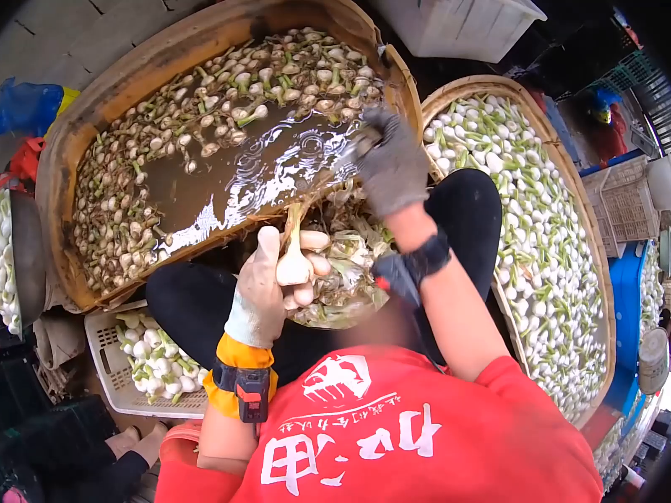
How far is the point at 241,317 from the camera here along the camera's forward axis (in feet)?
0.84

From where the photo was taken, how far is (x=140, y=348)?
596mm

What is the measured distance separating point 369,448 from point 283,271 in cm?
20.3

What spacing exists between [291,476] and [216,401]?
14.6 cm

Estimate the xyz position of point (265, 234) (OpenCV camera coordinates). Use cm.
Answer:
(-7.3, -1.8, 26.4)

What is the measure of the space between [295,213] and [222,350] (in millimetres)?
174

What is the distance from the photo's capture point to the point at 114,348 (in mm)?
604

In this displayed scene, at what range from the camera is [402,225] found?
27.4cm

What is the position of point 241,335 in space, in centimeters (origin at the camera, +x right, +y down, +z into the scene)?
(-10.0, 9.0, 25.5)

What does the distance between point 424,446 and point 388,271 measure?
18.1 centimetres

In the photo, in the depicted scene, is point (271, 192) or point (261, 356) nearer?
point (261, 356)

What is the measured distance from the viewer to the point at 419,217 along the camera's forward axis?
0.28 m

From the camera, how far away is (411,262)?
0.934 ft

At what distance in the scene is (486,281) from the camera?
0.39m

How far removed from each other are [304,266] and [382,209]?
10.5cm

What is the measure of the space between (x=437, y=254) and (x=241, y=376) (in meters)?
0.24

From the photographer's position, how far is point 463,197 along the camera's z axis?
1.176 ft

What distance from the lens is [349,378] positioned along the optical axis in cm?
27.7

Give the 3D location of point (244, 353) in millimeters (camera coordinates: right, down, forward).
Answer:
(-99, 112, 258)
